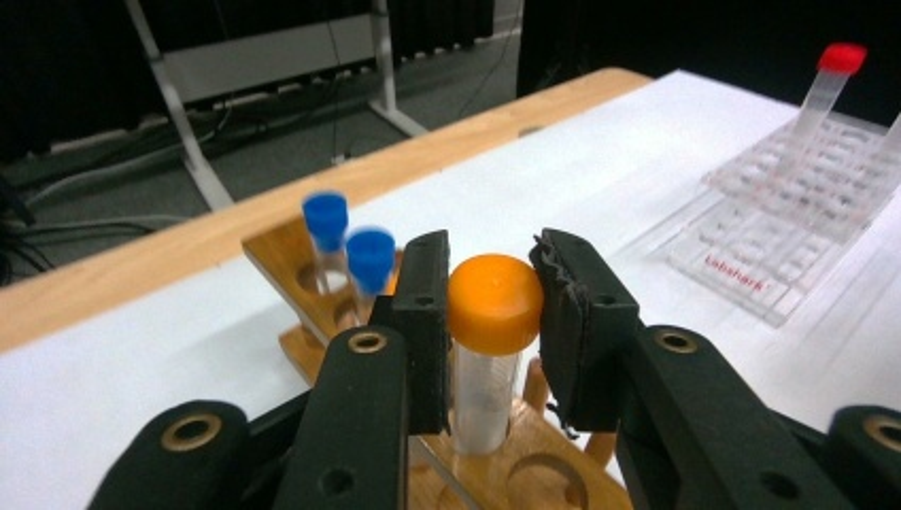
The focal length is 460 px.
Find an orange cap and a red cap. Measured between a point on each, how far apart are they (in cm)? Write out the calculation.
Orange cap: at (496, 298), depth ≈ 8.4 cm
Red cap: at (842, 58), depth ≈ 28.5 cm
Gap across the image ≈ 27.0 cm
Depth gap = 28.5 − 8.4 = 20.1 cm
Total distance = √(gap across the image² + depth gap²) = √(27.0² + 20.1²) = 33.7 cm
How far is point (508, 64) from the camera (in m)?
2.320
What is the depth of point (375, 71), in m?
2.248
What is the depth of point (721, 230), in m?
0.321
